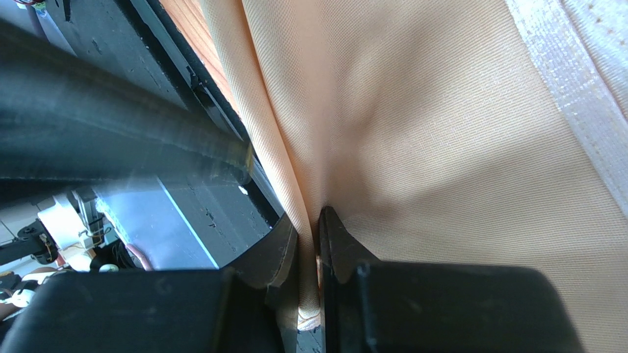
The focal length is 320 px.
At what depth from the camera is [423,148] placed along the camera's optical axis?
101 mm

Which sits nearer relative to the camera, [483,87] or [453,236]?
[483,87]

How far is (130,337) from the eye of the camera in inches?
1.18

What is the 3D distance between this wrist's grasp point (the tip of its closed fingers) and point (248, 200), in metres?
0.07

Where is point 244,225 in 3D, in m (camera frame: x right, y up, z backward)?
(-0.045, -0.035, -0.218)

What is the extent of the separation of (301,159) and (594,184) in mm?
86

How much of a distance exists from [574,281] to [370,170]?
2.70 inches

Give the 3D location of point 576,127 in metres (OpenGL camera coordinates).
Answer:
(0.064, 0.012, -0.075)

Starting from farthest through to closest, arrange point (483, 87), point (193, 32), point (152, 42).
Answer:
point (152, 42) → point (193, 32) → point (483, 87)

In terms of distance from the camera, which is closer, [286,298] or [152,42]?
[286,298]

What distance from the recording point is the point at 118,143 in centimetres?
7.2

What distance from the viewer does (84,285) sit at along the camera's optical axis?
33 millimetres

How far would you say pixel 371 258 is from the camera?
8.5 centimetres

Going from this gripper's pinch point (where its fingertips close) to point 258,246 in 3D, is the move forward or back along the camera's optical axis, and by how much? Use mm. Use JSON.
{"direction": "back", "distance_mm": 55}

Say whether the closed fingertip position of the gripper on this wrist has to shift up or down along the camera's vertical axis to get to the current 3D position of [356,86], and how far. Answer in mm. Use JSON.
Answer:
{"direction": "up", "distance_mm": 48}

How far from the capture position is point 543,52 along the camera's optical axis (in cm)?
7.3

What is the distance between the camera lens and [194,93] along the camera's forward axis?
0.21 metres

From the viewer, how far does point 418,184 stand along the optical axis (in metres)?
0.11

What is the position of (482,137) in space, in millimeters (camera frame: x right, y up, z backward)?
(49, 11, -89)

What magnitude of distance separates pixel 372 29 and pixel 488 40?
0.03 m

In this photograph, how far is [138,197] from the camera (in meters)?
0.38

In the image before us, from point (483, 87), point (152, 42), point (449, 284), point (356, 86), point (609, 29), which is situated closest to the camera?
point (449, 284)

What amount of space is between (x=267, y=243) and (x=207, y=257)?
0.23 m

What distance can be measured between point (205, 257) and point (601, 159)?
296mm

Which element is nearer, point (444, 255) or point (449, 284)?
point (449, 284)

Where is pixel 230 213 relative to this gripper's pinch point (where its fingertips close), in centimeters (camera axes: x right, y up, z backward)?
(-5.5, -1.0, -7.4)
